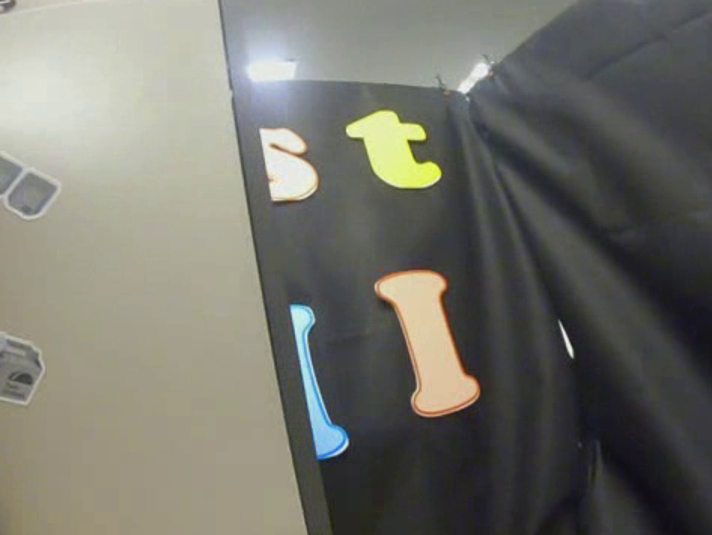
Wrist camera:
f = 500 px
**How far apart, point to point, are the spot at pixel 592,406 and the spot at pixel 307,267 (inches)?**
about 26.5 inches

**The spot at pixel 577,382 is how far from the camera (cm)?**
about 94.1 centimetres

